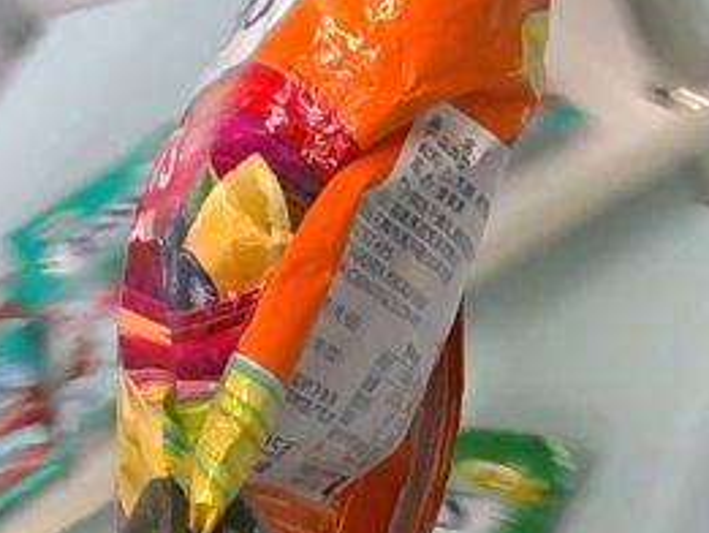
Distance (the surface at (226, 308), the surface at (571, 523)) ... 31 cm.
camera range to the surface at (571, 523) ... 41 cm.
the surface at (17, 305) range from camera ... 54 cm.
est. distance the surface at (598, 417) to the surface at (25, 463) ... 25 cm.
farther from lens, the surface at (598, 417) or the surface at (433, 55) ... The surface at (598, 417).
